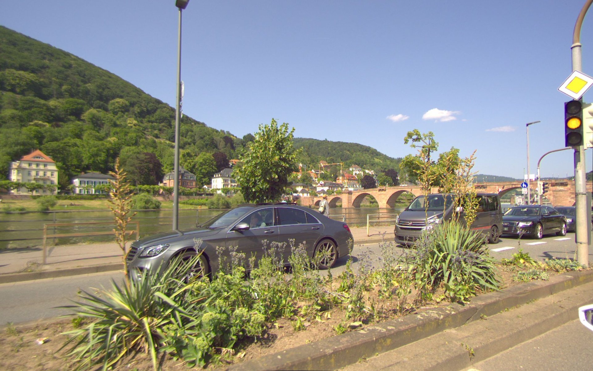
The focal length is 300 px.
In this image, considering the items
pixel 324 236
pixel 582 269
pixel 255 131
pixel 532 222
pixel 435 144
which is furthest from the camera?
pixel 435 144

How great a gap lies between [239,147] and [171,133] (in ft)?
15.0

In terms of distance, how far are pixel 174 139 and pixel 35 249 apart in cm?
496

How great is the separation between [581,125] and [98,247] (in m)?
12.5

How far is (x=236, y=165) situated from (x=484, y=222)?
10.00 metres

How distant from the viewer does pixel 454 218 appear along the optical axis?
176 inches

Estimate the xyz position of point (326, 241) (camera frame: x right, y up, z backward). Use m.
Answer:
(0.66, -1.23, -7.19)

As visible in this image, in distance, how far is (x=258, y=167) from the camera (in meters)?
12.4

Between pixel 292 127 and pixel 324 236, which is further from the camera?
pixel 292 127

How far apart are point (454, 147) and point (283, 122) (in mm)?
12741

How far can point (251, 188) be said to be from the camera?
1265cm

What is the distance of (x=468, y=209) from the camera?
4481mm

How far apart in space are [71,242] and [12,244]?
1.39 meters

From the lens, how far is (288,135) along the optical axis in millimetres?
12877

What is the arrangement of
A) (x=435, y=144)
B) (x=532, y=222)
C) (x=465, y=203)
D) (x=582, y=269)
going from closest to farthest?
(x=465, y=203) → (x=582, y=269) → (x=532, y=222) → (x=435, y=144)

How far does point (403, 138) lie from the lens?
66.9 feet

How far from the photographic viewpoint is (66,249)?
29.0 ft

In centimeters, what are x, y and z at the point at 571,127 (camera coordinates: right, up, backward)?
(526, 112, -586)

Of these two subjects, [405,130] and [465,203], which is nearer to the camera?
[465,203]

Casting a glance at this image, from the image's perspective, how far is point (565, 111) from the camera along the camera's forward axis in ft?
19.0

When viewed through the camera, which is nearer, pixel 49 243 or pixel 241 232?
pixel 241 232

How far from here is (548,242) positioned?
11.4 m

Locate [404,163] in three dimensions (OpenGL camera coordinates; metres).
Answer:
(7.35, 1.60, -21.12)
